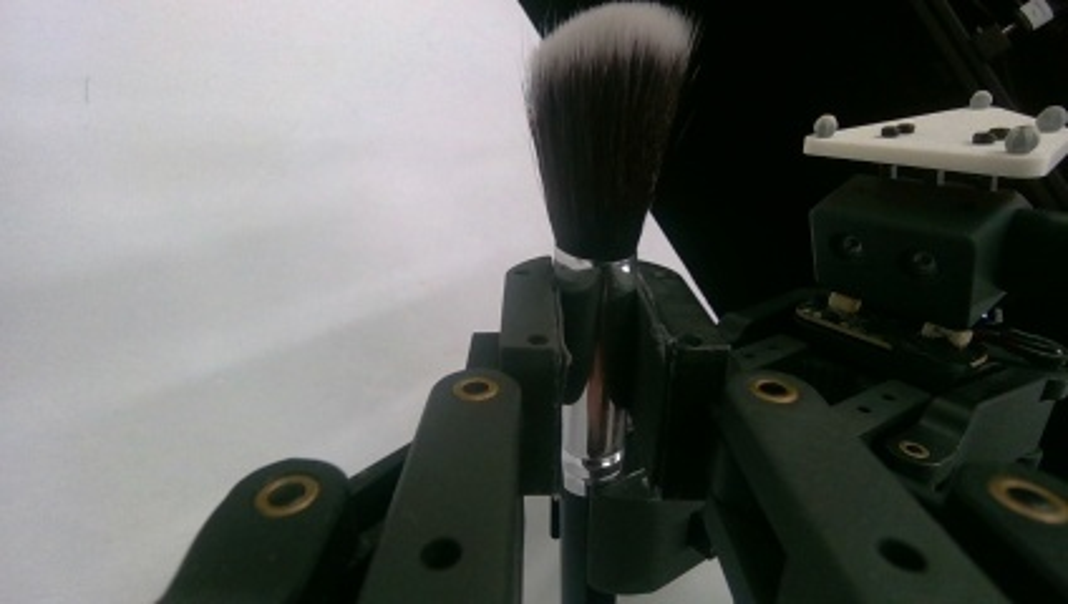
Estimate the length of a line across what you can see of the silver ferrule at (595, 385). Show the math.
Actual size ~ 3.8 cm
Edges: (595, 262), (595, 484)
Size in the image = 484 - 262 = 222 px
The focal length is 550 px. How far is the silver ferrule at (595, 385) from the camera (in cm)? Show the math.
Distance from the camera = focal length * actual size / size in the image = 550 * 3.8 / 222 = 9.4 cm
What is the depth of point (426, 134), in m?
0.293
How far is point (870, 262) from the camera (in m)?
0.154
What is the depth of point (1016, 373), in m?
0.137
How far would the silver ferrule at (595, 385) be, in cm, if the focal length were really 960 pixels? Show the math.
Distance from the camera = focal length * actual size / size in the image = 960 * 3.8 / 222 = 16.4 cm
